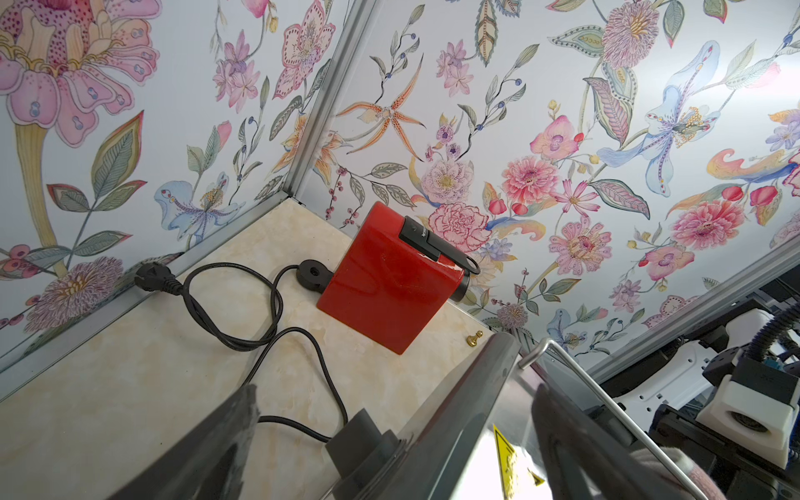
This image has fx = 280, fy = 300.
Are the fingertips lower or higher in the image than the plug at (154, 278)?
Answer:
Lower
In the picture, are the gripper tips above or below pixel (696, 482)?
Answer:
Above
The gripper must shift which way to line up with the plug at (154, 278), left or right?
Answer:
Left
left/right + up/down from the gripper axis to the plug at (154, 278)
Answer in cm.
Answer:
Left: 30.4 centimeters, then down: 10.8 centimeters
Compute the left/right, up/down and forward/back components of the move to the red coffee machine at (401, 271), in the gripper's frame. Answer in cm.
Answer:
Right: 0.8 centimeters, then down: 15.2 centimeters, then forward: 31.9 centimeters
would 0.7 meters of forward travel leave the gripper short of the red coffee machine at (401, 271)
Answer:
No
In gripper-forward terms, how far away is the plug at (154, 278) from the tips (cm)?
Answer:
About 23.3 centimeters
